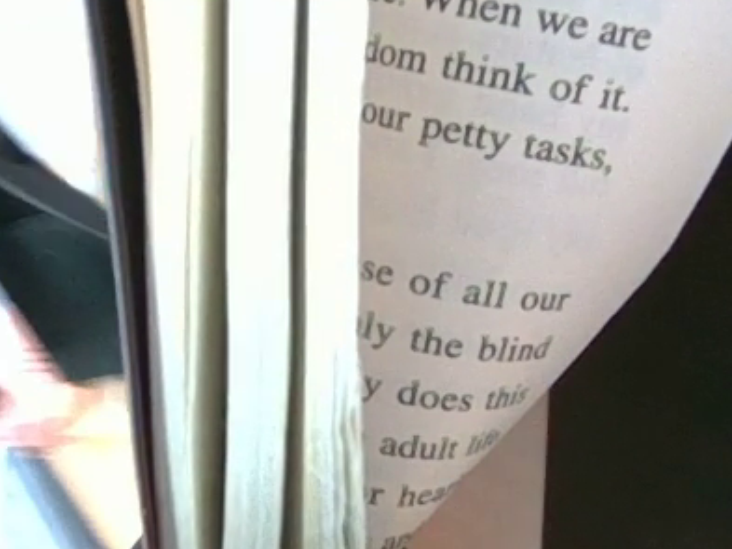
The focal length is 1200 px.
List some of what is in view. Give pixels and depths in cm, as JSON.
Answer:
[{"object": "page block", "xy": [263, 293], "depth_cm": 8.7}]

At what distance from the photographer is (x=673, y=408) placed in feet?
0.891

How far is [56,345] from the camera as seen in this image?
31.5cm

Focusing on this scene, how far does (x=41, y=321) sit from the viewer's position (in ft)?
1.020

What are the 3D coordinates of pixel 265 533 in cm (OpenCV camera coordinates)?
(-0.8, 1.9, 8.7)

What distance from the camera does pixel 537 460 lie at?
0.308m

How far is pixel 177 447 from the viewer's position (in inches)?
3.44

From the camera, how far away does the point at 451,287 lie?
130 mm

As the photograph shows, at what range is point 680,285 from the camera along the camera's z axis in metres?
0.273

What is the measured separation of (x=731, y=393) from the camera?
0.847 feet

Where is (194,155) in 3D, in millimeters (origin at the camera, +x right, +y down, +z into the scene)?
(-12, -8, 86)
